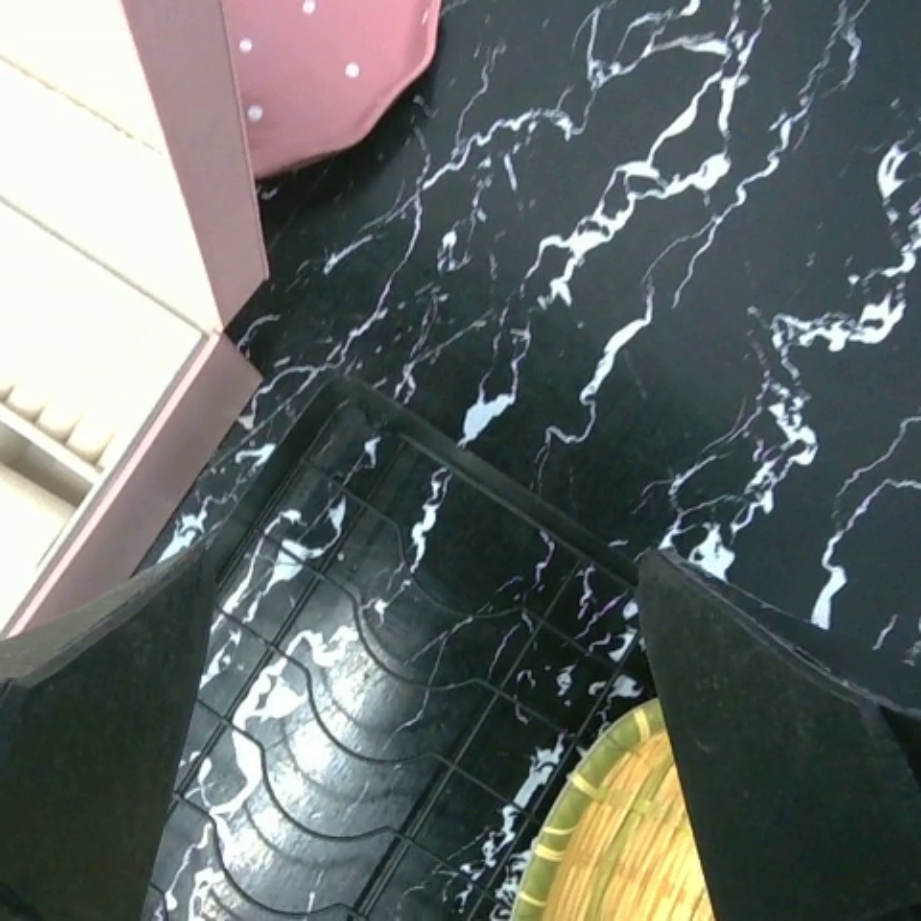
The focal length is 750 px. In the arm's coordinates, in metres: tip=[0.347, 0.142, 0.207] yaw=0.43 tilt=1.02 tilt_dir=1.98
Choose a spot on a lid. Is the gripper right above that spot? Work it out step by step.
Lid: at (89, 110)
Where the gripper would land: (417, 574)
Error right in the image ≈ -0.093 m
Error up in the image ≈ 0.129 m
Image right, in the arm's axes = (cos(yaw), sin(yaw)) = (cos(0.43), sin(0.43)) = (0.909, 0.417)
Image up, in the arm's axes = (-sin(yaw), cos(yaw)) = (-0.417, 0.909)
Move = error right · image right + error up · image up = -0.093 · (0.909, 0.417) + 0.129 · (-0.417, 0.909) = (-0.138, 0.078) m
New position = tip + move = (0.347, 0.142) + (-0.138, 0.078) = (0.209, 0.220) m
Distance to move = √((-0.138)² + 0.078²) = 0.159 m
Lined up (within 0.02 m)? 0.159 ≥ 0.02, so no
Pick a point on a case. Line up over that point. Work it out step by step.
Case: at (37, 254)
Where the gripper would land: (417, 574)
Error right in the image ≈ -0.141 m
Error up in the image ≈ 0.117 m
Image right, in the arm's axes = (cos(yaw), sin(yaw)) = (cos(0.43), sin(0.43)) = (0.909, 0.417)
Image up, in the arm's axes = (-sin(yaw), cos(yaw)) = (-0.417, 0.909)
Move = error right · image right + error up · image up = -0.141 · (0.909, 0.417) + 0.117 · (-0.417, 0.909) = (-0.177, 0.048) m
New position = tip + move = (0.347, 0.142) + (-0.177, 0.048) = (0.170, 0.190) m
Distance to move = √((-0.177)² + 0.048²) = 0.183 m
Lined up already (within 0.02 m)? 0.183 ≥ 0.02, so no
